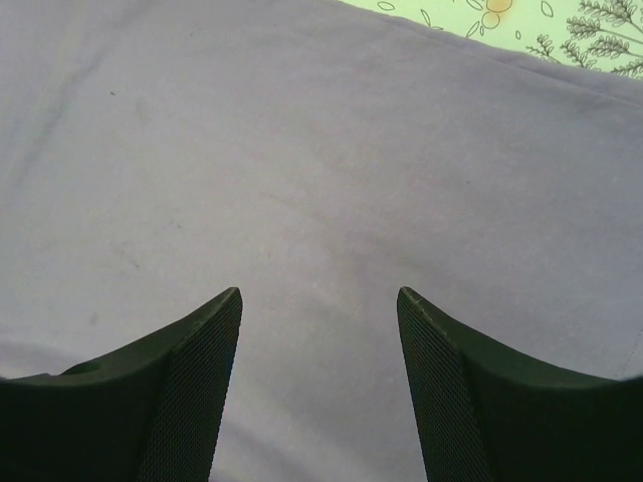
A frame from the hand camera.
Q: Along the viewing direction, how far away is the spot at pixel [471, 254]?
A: The depth is 21.2 cm.
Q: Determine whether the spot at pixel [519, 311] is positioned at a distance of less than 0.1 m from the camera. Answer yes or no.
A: No.
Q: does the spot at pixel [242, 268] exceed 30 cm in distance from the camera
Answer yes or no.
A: No.
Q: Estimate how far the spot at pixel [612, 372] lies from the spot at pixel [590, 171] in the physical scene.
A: Approximately 9.9 cm.
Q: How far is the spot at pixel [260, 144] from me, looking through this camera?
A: I'd estimate 25.5 cm.
